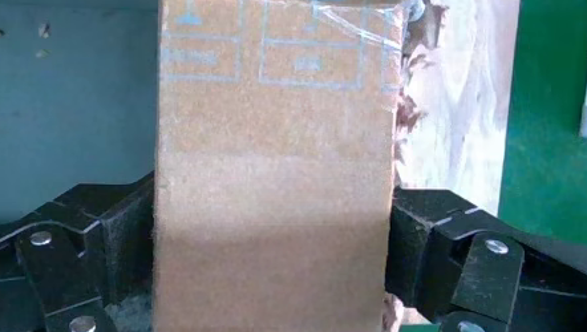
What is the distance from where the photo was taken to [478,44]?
420 millimetres

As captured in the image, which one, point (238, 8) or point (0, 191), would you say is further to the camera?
point (0, 191)

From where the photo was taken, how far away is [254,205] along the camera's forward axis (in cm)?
12.4

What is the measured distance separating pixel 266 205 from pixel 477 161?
35.1 cm

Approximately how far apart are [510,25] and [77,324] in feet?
1.320

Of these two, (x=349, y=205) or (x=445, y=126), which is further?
(x=445, y=126)

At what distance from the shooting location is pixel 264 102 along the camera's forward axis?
0.120 metres

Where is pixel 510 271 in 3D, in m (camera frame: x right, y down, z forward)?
(0.038, 0.018, 0.108)

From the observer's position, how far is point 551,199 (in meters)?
0.470

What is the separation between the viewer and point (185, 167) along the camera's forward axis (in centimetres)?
12.0

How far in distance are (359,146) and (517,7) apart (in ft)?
1.121

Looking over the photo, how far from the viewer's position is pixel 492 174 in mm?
453

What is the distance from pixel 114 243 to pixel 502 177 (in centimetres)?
38.8

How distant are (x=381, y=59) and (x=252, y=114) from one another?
2.9 cm

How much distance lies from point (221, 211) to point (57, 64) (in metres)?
0.308

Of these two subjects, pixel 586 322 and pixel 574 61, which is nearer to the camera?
pixel 586 322

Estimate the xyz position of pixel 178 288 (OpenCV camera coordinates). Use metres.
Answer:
(-0.025, 0.027, 0.125)

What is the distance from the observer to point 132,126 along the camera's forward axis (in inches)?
15.92

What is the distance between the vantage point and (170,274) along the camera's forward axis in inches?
4.90

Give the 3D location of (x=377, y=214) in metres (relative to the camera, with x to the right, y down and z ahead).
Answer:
(0.018, 0.010, 0.130)

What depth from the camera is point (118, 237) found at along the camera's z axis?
0.120m
